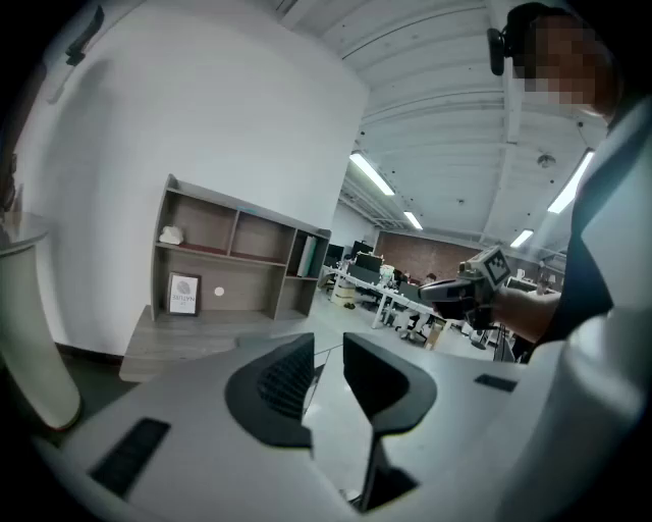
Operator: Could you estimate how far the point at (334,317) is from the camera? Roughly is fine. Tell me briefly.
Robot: The depth is 2791 mm.
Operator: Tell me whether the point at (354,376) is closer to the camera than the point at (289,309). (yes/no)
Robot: yes
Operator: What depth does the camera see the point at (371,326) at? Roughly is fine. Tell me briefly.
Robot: 2778 mm, roughly.
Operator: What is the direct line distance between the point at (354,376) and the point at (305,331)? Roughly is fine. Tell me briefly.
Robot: I'd say 819 mm.
